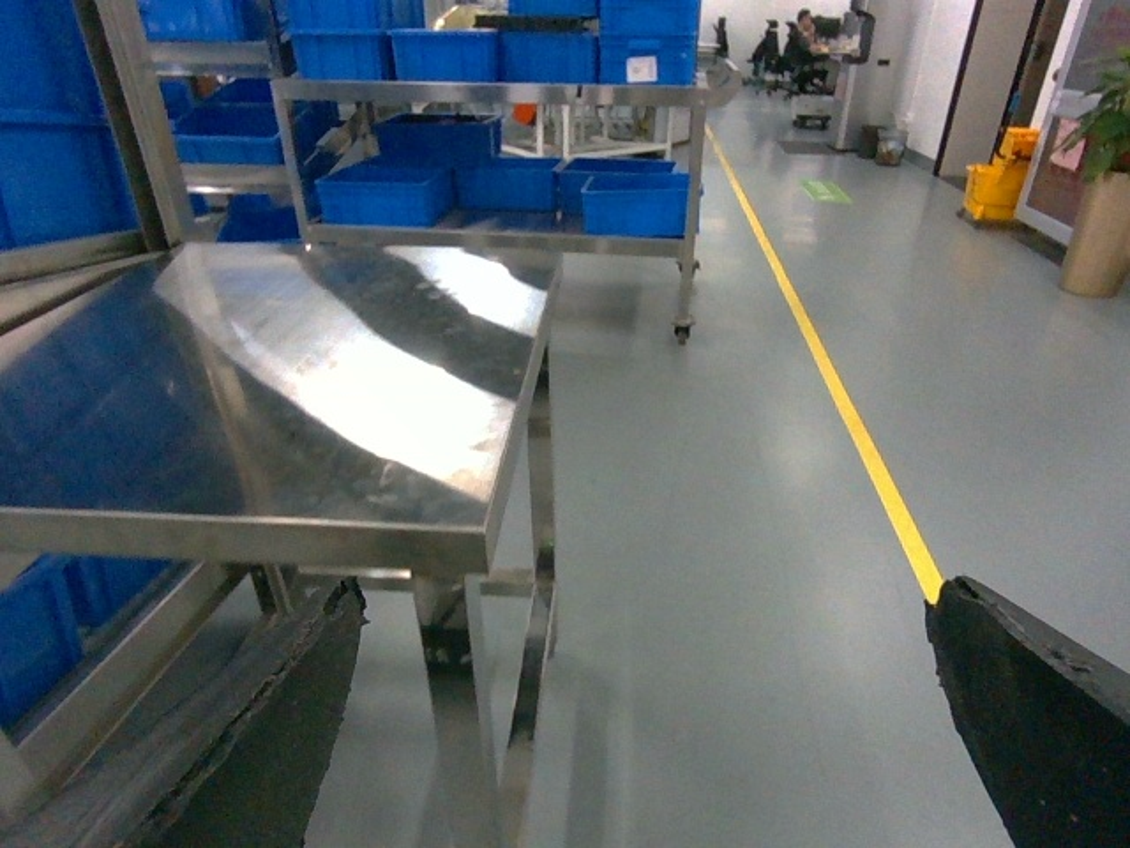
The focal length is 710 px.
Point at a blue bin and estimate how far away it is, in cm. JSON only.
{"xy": [414, 57], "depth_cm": 238.6}
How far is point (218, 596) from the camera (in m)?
1.244
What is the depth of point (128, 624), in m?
1.058
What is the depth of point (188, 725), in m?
0.069
